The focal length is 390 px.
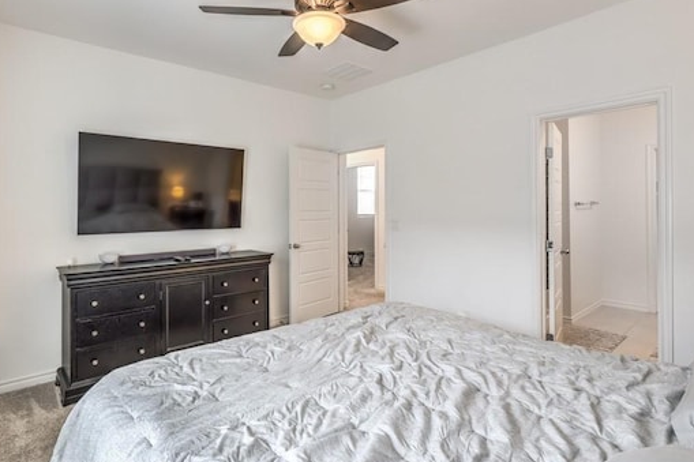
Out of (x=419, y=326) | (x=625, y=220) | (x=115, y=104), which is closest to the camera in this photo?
(x=419, y=326)

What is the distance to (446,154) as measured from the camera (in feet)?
12.3

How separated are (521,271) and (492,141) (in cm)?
115

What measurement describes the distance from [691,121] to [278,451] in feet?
9.79

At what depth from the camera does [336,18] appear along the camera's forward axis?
2.09m

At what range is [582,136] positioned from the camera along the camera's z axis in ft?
15.5

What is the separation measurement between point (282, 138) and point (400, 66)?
5.15 feet

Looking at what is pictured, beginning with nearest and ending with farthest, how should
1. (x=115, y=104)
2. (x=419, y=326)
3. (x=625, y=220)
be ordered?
(x=419, y=326) → (x=115, y=104) → (x=625, y=220)

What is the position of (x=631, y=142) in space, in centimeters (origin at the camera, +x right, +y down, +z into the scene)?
(361, -112, 496)

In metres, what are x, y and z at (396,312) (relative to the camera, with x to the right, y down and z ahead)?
(0.30, 0.51, 2.41)

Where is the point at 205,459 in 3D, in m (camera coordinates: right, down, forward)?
(-0.36, 0.58, 0.98)

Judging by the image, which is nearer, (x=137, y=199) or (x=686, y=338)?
(x=686, y=338)

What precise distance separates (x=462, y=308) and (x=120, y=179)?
10.5ft

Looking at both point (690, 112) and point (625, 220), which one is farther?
point (625, 220)

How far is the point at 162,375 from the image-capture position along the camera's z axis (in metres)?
1.51

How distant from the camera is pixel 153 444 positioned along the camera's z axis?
1.07 meters

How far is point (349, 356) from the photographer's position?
171 centimetres

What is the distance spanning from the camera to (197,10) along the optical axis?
9.09 feet

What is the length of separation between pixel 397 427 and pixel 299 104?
13.8 ft

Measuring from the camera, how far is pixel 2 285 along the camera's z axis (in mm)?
2944

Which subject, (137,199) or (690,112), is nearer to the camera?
(690,112)

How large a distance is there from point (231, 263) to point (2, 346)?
69.0 inches

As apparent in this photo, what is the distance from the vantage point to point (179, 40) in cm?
322
